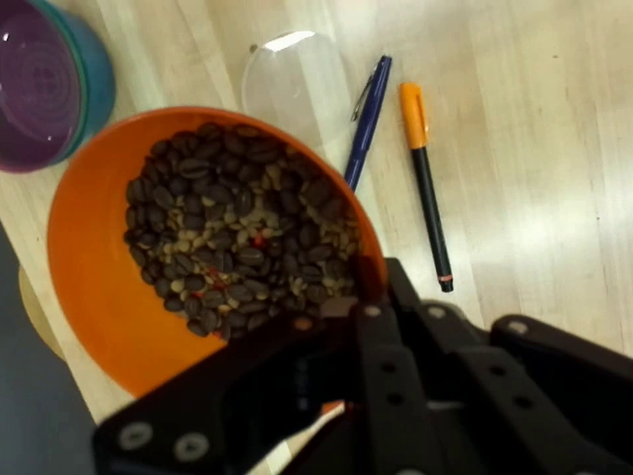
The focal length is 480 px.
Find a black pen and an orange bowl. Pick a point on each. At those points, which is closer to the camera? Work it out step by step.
Black pen: at (409, 90), depth ≈ 30.4 cm
Orange bowl: at (139, 342), depth ≈ 19.8 cm
Comparison: 19.8 < 30.4
Closer to the camera: orange bowl
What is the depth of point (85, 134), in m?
0.334
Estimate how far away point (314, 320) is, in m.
0.121
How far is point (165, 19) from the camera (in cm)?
33.9
